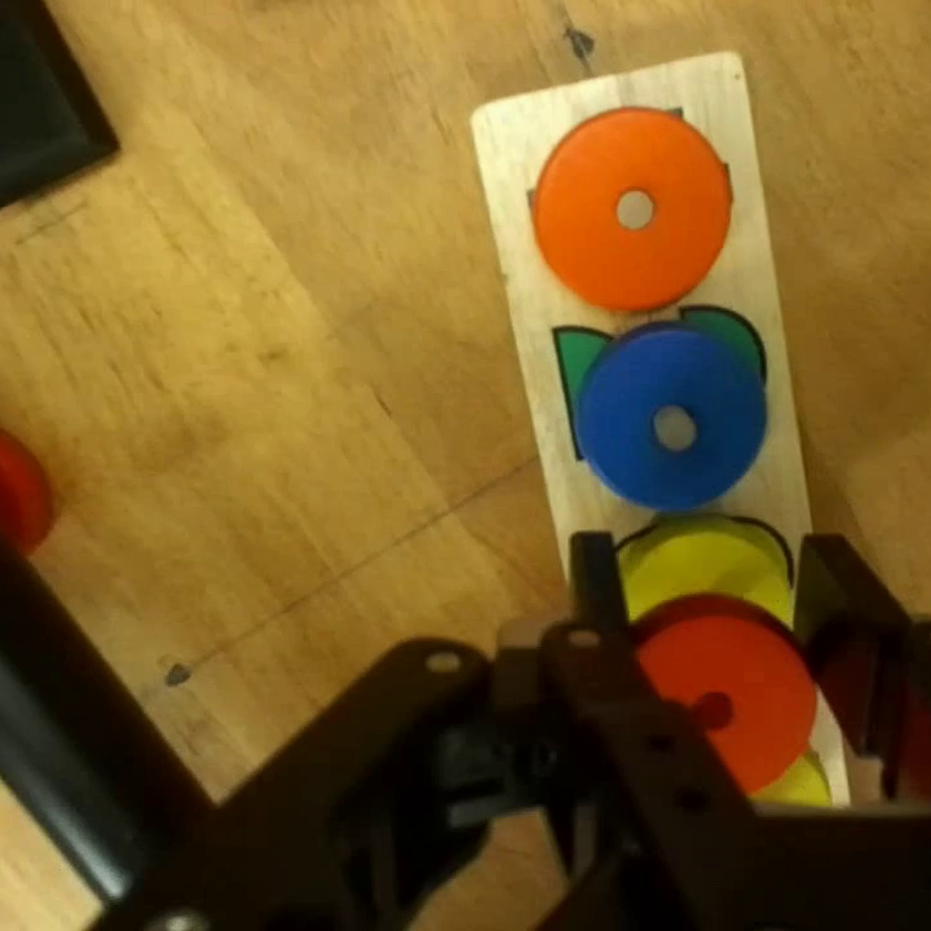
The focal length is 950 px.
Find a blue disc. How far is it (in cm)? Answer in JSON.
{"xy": [666, 366], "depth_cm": 18.6}
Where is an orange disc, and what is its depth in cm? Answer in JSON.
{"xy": [631, 263], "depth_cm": 18.4}
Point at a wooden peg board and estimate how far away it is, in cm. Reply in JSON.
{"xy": [521, 124], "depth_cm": 19.3}
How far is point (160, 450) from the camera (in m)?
0.214
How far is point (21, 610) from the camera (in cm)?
18.7
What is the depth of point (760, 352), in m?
0.198
